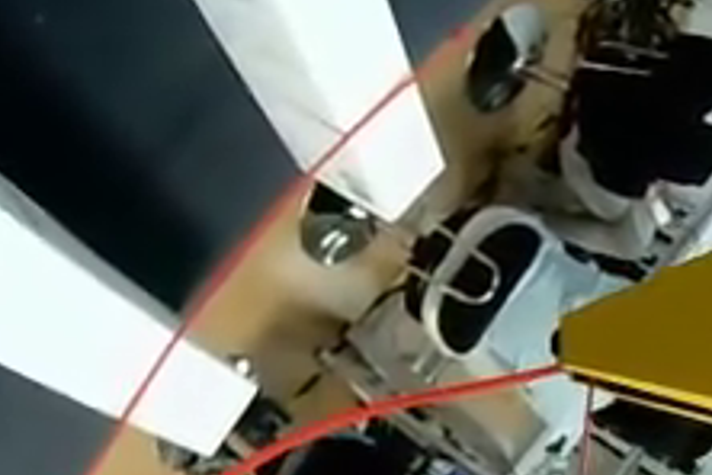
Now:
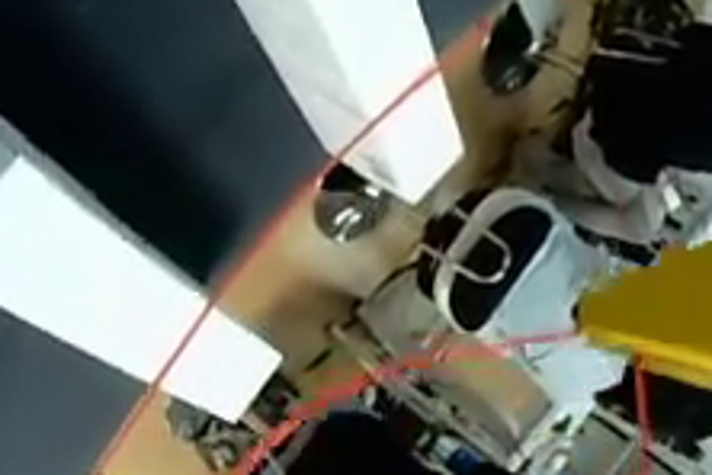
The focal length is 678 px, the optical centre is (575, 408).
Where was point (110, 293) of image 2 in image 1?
[69, 323]
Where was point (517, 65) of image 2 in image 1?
[503, 82]
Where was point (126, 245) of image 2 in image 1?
[84, 271]
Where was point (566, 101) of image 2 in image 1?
[552, 116]
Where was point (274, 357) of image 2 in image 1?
[248, 387]
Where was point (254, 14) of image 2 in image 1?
[220, 23]
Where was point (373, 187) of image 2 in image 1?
[358, 208]
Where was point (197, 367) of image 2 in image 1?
[165, 399]
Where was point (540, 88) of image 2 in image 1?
[526, 104]
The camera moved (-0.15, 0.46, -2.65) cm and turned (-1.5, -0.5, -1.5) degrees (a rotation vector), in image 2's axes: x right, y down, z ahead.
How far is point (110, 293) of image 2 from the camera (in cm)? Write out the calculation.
Same point in image 1: (69, 323)
Lens distortion: too large to triangulate
Depth by eye: about 29.1 cm
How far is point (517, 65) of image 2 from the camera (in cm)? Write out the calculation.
Same point in image 1: (503, 82)
Lens distortion: too large to triangulate
Depth by eye: about 185.9 cm
